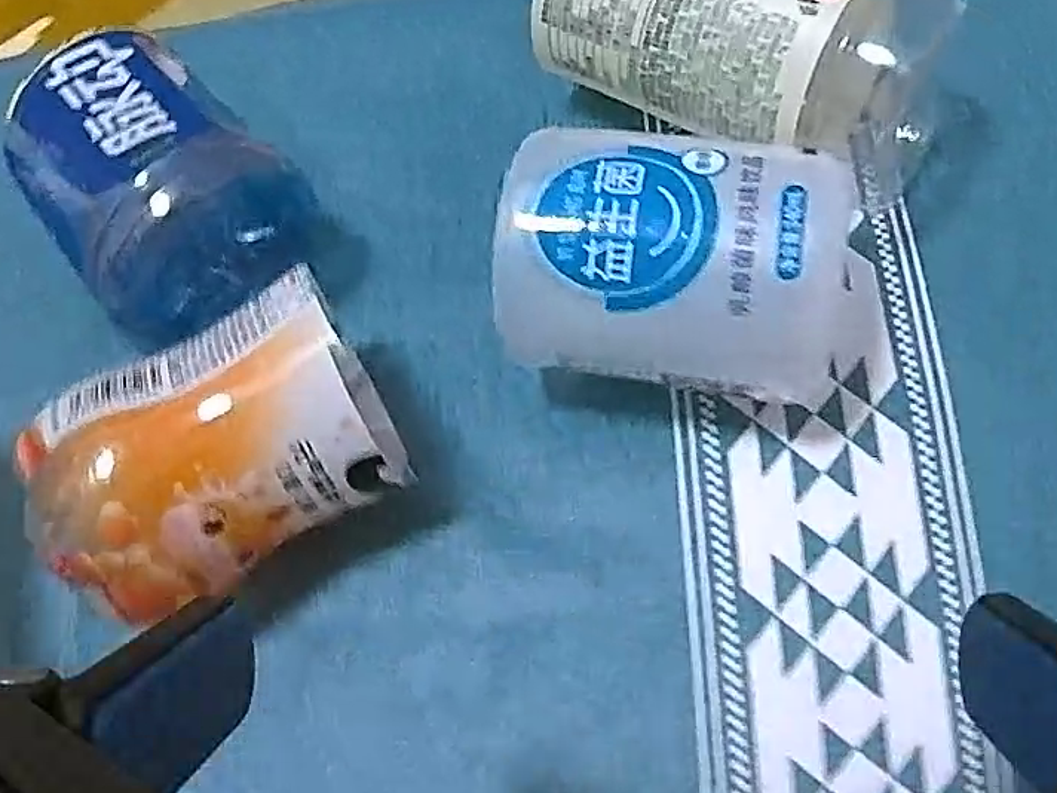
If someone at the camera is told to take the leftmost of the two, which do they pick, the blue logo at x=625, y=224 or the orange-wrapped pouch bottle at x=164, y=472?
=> The orange-wrapped pouch bottle
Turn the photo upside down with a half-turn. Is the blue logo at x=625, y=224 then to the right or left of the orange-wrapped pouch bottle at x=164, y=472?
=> Left
